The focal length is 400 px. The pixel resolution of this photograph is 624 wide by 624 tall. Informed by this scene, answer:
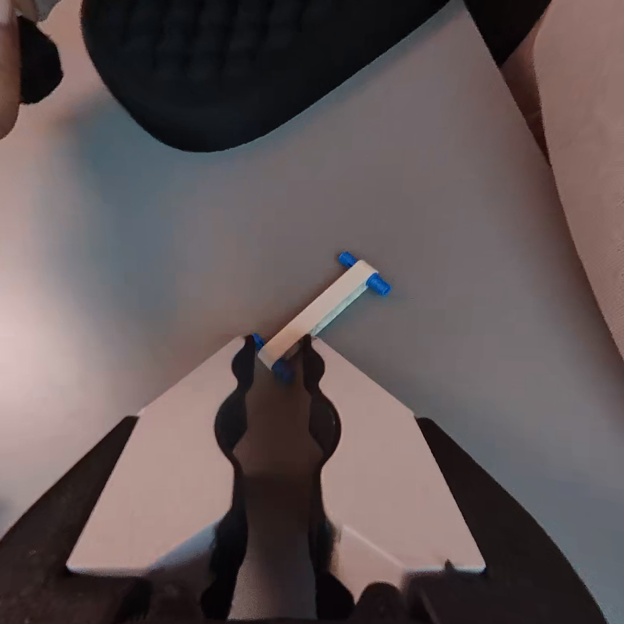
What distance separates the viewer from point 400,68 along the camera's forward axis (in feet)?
0.676

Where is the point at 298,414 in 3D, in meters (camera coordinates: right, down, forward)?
(-0.006, 0.040, 0.147)

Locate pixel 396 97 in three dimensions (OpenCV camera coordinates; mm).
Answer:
(35, -91, 201)

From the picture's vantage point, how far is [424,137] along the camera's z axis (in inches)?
7.54

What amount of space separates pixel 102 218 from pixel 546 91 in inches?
6.99

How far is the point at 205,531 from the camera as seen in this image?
62mm

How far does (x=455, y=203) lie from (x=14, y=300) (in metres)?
0.192

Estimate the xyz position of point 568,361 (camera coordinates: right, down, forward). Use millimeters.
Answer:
(90, 20, 151)

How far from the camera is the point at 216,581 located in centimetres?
12.2

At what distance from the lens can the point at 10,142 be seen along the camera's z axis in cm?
20.4

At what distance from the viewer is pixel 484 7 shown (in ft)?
0.729

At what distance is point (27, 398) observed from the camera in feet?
0.501

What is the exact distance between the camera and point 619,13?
0.437 feet

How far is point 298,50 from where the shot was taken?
189mm
